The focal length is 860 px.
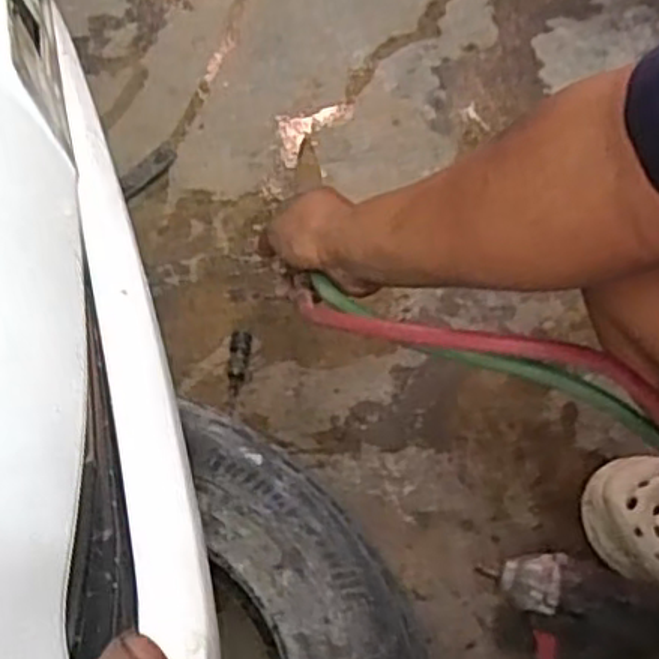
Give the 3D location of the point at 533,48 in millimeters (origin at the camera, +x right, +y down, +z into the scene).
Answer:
(266, -374, 1196)

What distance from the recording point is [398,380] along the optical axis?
89.3 centimetres

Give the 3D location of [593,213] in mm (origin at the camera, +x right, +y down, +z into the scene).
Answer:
(136, -60, 471)

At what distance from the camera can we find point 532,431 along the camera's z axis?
2.848ft

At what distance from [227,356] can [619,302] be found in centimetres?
44.6

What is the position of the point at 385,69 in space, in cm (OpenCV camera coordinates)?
(6.8, -34.0, 115.3)

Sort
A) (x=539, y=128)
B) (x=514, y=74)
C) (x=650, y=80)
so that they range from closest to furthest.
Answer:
(x=650, y=80) < (x=539, y=128) < (x=514, y=74)

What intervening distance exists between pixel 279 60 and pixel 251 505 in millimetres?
736

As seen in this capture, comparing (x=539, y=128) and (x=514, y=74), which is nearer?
(x=539, y=128)

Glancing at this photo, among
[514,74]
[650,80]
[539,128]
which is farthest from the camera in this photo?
[514,74]

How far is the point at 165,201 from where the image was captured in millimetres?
1020

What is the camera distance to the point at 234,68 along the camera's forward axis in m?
1.168

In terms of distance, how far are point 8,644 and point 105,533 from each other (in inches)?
6.63

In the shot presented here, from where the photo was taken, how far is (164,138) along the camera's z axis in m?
1.077

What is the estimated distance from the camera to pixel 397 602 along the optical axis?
590mm

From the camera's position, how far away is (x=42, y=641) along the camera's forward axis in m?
0.313

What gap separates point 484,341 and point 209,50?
79.4 centimetres

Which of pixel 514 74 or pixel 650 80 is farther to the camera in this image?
pixel 514 74

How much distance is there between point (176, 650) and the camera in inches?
19.24

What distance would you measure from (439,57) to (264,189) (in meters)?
0.321

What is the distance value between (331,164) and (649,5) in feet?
1.741

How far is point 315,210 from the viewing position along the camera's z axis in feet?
2.199
